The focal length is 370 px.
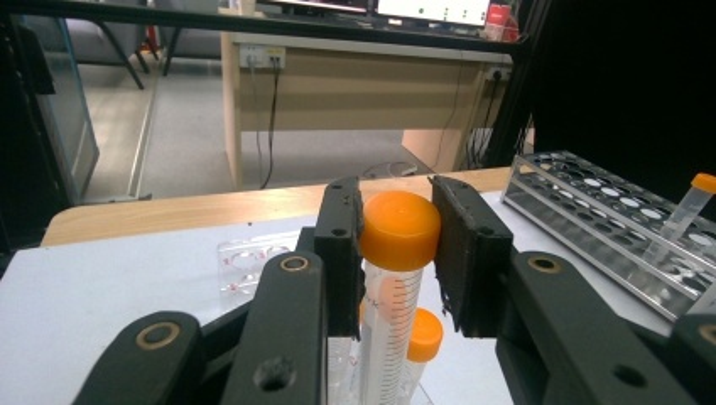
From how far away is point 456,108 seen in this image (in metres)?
1.79

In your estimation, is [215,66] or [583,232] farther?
[215,66]

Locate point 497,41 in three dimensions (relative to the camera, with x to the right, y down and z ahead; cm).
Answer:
(54.0, -62.4, 141.0)

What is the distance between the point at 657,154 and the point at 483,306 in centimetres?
127.7

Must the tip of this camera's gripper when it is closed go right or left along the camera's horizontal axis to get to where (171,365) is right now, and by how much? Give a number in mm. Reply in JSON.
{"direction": "left", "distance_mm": 36}

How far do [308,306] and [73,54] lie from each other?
1.94 metres

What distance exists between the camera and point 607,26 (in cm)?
114.3

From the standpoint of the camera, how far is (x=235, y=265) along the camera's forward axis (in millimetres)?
241

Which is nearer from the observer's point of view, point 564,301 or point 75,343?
point 564,301

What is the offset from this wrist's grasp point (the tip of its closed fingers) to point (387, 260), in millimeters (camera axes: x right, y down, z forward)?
(-2, 13, -16)

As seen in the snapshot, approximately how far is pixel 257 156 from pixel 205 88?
5.567ft

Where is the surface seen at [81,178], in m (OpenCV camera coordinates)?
(-1.077, -0.096, 1.421)

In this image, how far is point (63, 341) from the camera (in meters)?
0.26

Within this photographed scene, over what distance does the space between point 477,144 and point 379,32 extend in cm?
89.8

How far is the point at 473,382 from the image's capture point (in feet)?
0.89

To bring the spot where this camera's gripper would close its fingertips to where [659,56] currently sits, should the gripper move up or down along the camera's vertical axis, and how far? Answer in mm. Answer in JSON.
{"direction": "up", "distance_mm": 403}

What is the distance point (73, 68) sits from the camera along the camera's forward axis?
1467mm

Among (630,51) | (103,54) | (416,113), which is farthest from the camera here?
(103,54)

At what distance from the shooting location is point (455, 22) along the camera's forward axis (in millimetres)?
1758

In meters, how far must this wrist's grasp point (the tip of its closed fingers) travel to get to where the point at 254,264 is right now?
0.16

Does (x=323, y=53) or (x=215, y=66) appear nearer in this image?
(x=323, y=53)

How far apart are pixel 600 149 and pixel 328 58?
1.05m

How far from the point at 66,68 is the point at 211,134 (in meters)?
0.95

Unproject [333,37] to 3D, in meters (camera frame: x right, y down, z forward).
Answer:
(-0.079, -0.542, 1.202)

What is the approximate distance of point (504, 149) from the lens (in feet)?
5.17

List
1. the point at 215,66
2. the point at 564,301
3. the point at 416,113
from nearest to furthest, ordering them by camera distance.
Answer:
the point at 564,301 < the point at 416,113 < the point at 215,66

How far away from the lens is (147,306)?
0.29 m
